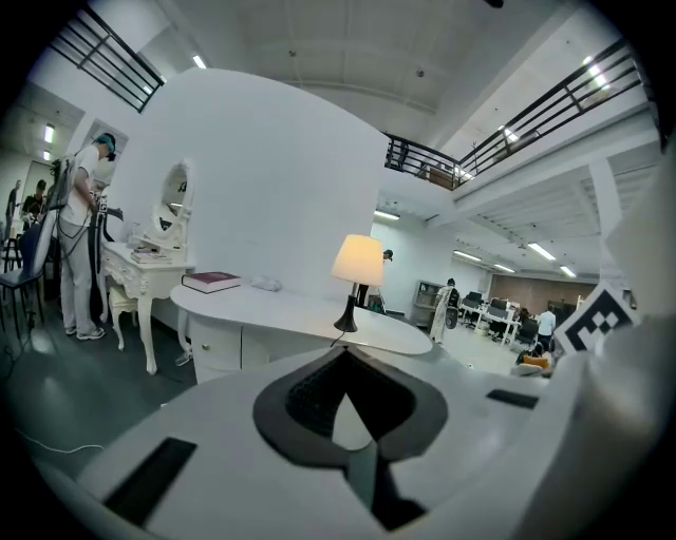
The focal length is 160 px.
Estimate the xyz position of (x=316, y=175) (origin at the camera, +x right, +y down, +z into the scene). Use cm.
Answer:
(-17.1, -64.8, 100.6)

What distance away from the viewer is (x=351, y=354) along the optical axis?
0.098 m

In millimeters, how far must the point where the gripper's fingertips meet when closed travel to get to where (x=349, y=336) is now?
478

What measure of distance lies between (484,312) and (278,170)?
638.0 cm

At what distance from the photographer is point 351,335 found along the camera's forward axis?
1.837 feet

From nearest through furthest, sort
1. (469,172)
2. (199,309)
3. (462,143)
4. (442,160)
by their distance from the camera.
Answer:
(199,309) < (469,172) < (442,160) < (462,143)

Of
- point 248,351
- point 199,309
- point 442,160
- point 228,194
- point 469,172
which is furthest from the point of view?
point 442,160

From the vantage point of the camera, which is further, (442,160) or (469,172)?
(442,160)

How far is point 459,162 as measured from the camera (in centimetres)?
259.8

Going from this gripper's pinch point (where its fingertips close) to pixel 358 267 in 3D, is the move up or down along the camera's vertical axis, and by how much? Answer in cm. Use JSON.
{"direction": "up", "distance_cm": 5.9}

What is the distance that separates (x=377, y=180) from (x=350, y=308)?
3.033 ft

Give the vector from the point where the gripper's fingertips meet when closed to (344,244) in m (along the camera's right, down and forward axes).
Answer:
(0.006, -0.145, 0.475)

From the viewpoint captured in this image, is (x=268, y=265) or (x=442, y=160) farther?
(x=442, y=160)

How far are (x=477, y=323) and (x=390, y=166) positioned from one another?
18.057ft

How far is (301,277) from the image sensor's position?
1033 millimetres

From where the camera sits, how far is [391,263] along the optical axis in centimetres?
383.3

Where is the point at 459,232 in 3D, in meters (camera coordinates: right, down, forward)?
(3.429, -1.052, 3.930)

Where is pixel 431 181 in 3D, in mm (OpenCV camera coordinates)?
(1830, -1769, 2749)

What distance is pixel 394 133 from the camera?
4.447m

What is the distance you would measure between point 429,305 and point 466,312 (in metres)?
2.494

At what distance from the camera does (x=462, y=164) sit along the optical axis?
8.501 ft

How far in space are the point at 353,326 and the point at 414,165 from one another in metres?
3.649

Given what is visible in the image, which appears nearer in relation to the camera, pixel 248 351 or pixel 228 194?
pixel 248 351

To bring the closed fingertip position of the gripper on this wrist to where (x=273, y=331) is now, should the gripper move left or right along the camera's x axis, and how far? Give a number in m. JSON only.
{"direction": "left", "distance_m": 0.235}

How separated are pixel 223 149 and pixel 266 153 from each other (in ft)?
1.419

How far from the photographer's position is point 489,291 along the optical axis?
4.489m

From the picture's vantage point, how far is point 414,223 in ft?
12.565
